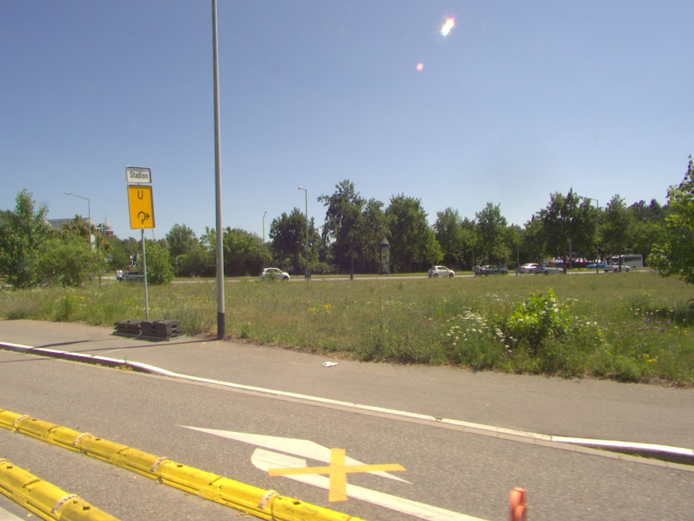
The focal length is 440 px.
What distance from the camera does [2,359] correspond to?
738cm

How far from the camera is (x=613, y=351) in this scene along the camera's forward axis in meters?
6.63

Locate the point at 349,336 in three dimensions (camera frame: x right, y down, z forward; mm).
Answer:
(32, 1442, 8746)

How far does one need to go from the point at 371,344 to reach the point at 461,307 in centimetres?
432

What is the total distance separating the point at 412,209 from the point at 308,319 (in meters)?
66.7

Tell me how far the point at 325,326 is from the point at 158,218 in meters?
4.28

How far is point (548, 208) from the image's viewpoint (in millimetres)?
59886

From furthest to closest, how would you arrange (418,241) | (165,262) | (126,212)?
1. (418,241)
2. (165,262)
3. (126,212)

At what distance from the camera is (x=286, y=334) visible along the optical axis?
8.72 m

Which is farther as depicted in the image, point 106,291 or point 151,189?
point 106,291

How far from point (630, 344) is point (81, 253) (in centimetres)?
3115

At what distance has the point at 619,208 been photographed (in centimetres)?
6201

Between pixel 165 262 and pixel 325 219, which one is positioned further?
pixel 325 219

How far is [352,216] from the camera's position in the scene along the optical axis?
47372 millimetres

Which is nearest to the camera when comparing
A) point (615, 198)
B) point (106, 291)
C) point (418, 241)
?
point (106, 291)

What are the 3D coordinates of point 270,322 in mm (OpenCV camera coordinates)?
(-1859, 1445, 10541)

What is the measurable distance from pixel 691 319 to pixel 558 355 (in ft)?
18.4

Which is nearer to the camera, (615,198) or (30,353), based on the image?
(30,353)

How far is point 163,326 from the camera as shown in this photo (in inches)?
350

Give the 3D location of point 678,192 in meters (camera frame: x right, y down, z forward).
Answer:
(7.86, -1.54, 11.16)

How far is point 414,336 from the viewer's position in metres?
7.49

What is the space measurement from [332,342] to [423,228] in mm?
70268

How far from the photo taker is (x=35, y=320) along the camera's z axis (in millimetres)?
11924
